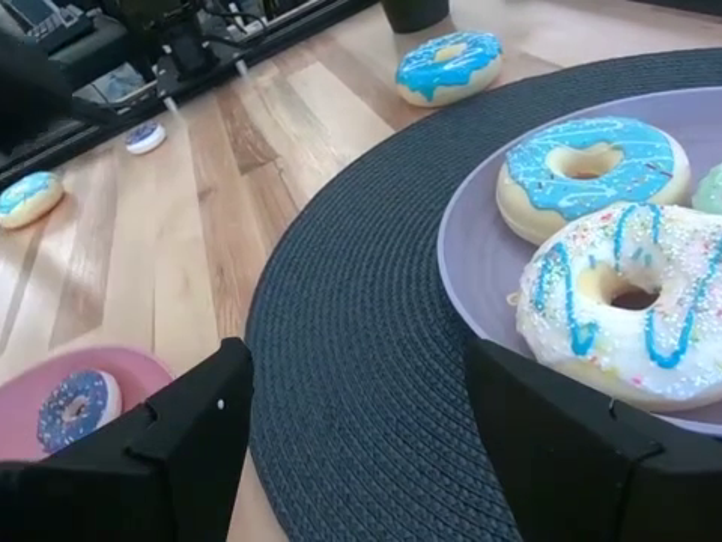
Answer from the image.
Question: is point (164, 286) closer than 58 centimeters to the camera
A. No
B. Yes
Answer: B. Yes

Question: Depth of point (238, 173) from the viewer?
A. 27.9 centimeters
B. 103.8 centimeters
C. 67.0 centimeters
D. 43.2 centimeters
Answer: D. 43.2 centimeters

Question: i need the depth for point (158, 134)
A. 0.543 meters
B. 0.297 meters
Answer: A. 0.543 meters

